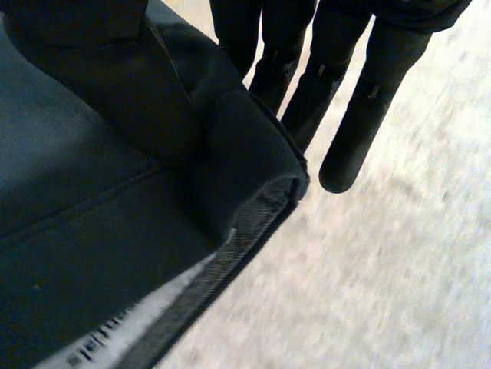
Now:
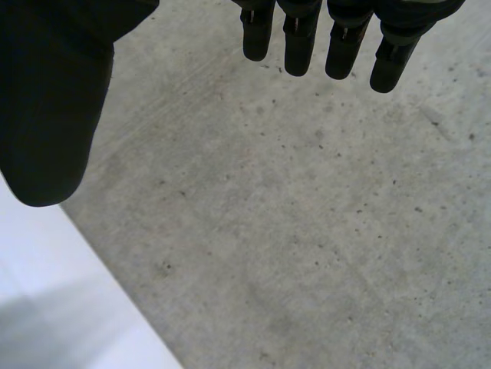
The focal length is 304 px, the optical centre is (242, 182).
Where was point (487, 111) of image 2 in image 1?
[454, 170]
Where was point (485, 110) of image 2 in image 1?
[452, 169]
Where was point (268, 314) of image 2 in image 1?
out of view
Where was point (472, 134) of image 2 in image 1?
[444, 194]
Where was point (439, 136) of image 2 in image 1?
[413, 201]
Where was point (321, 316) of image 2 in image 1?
out of view
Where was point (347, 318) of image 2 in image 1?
out of view
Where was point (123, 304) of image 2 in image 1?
out of view
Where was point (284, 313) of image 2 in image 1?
out of view
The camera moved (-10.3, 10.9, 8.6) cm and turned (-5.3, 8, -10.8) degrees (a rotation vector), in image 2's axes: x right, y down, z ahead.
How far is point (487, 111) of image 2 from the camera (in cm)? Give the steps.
Same point in image 1: (454, 170)
Lens distortion: small
Corrected for the turn = (454, 170) rotated by (5.3, -8, 10.8) degrees = (398, 177)
Shift in x = 398 - 487 = -89 px
Pixels from centre = 398 - 242 = 156 px
Depth = (focal length * move right - pixels from centre * move ahead) / shift = (304 * (-10.3) - 156 * 8.6) / (-89) = (-3131.2 - 1341.6) / (-89) = -4472.8 / (-89) = 50.3 cm
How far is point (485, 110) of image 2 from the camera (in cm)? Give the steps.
Same point in image 1: (452, 169)
Lens distortion: small
Corrected for the turn = (452, 169) rotated by (5.3, -8, 10.8) degrees = (396, 176)
Shift in x = 396 - 485 = -89 px
Pixels from centre = 396 - 242 = 154 px
Depth = (focal length * move right - pixels from centre * move ahead) / shift = (304 * (-10.3) - 154 * 8.6) / (-89) = (-3131.2 - 1324.4) / (-89) = -4455.6 / (-89) = 50.1 cm
